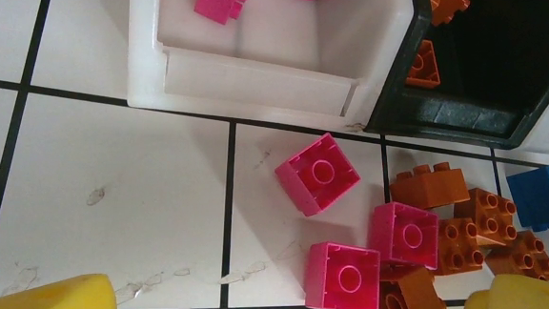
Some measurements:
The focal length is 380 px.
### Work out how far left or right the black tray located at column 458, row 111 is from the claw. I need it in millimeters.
right by 95 millimeters

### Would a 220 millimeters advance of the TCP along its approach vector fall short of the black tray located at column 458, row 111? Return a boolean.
false

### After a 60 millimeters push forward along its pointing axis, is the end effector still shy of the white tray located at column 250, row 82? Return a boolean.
true

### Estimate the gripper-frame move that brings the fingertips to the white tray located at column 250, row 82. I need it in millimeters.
left by 23 millimeters, up by 25 millimeters and forward by 104 millimeters

